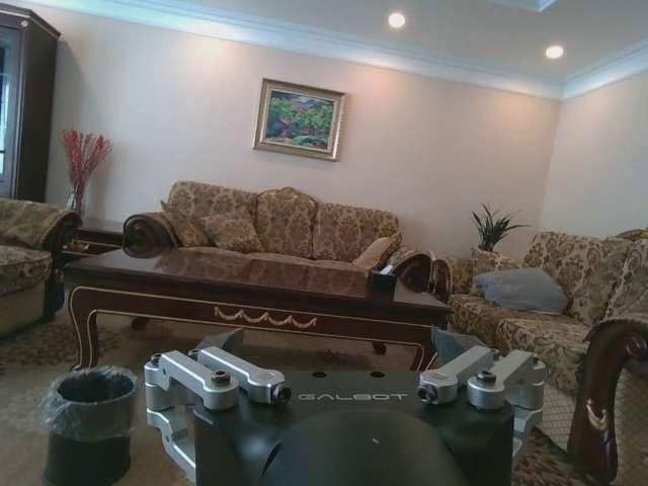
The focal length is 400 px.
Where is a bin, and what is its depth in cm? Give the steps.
Position in the image: (89, 426)
Opposite edges: (47, 425), (131, 426)
Size in the image = sqrt((131 - 47)**2 + (426 - 425)**2) = 84 px
Physical size ~ 21.3 cm
Depth = focal length * physical size / size in the image = 400 * 21.3 / 84 = 101.4 cm
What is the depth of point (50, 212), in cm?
218.1
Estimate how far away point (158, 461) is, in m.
1.256
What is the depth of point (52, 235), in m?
2.178
